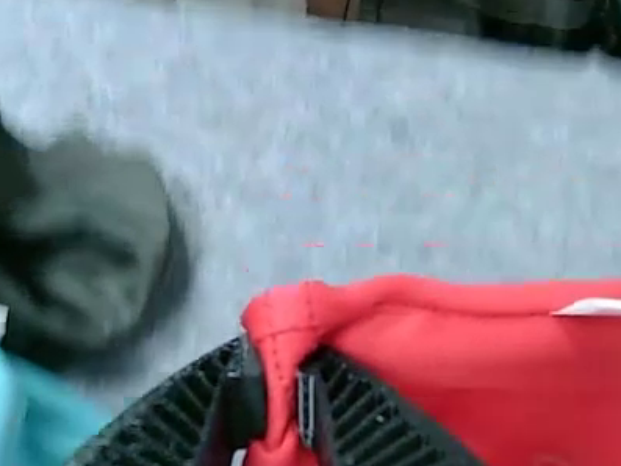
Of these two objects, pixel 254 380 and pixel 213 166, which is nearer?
pixel 254 380

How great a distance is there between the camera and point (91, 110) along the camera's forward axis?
0.345 m

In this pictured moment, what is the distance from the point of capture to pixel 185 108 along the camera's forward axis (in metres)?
0.349

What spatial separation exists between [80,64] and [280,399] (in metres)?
0.290

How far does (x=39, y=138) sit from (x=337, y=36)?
16.3 centimetres

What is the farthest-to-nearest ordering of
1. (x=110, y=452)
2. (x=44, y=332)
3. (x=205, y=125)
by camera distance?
(x=205, y=125) → (x=44, y=332) → (x=110, y=452)

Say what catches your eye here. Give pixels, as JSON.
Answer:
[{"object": "white label", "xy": [617, 308]}]

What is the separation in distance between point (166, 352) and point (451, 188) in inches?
5.85

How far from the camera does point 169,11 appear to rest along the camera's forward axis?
1.284 feet

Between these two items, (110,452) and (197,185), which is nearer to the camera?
(110,452)

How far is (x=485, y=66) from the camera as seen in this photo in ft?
1.239

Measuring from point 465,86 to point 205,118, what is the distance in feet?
0.440

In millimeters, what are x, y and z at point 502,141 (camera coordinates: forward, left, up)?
(347, -94, 44)

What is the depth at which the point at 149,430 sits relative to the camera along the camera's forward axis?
0.106 metres

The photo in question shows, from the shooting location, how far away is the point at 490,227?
0.316 metres

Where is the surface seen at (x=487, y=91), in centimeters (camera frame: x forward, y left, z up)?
(36.6, -9.1, 7.3)

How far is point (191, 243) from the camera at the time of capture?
30.3 centimetres

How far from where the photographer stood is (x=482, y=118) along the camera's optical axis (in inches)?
14.00
